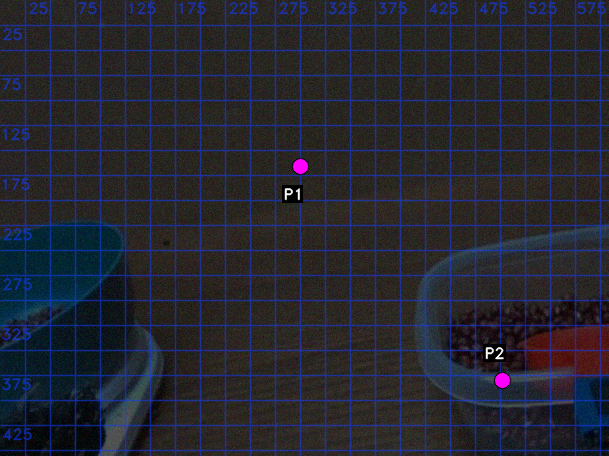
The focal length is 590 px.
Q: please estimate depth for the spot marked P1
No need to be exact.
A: 64cm.
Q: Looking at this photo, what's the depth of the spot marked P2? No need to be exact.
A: 25cm.
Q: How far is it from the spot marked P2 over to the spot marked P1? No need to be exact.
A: 42cm.
